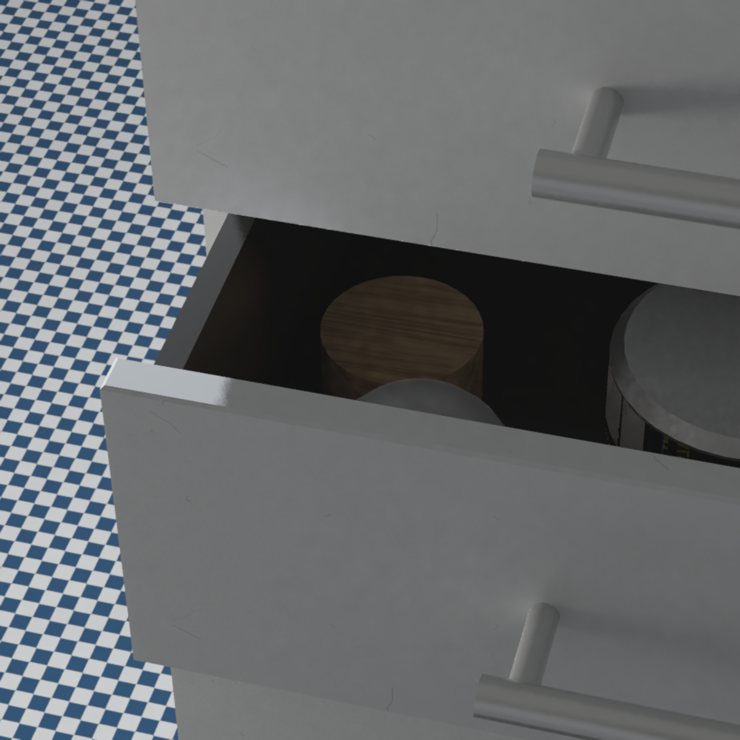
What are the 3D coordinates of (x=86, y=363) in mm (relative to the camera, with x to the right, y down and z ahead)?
(-315, -7, 2664)

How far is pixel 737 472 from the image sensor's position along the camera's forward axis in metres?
0.565

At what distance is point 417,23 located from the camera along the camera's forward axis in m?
0.549

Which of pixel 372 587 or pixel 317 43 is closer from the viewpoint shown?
pixel 317 43

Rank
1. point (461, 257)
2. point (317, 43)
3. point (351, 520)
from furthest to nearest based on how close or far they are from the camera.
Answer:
point (461, 257)
point (351, 520)
point (317, 43)

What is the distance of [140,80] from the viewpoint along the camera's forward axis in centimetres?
305.4

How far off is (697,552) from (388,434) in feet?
0.260

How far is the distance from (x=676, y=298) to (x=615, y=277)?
63 millimetres

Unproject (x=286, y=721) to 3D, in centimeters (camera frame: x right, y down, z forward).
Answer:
(-2.5, 10.3, 70.2)

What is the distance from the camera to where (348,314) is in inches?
28.46

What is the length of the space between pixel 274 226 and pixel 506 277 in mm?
111

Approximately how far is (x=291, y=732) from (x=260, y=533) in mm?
115

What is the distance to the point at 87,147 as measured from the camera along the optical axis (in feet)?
9.687

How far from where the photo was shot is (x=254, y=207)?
0.601 meters

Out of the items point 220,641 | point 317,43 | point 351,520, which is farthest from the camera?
point 220,641

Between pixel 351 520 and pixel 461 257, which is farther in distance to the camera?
pixel 461 257

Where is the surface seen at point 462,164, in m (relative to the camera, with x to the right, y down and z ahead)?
(0.022, -0.049, 0.574)

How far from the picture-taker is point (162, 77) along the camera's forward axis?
1.904 feet

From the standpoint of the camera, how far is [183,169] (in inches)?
23.56

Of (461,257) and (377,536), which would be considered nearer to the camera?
(377,536)

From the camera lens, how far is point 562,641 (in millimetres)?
607

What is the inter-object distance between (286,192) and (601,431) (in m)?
0.169

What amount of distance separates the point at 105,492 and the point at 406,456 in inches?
77.31
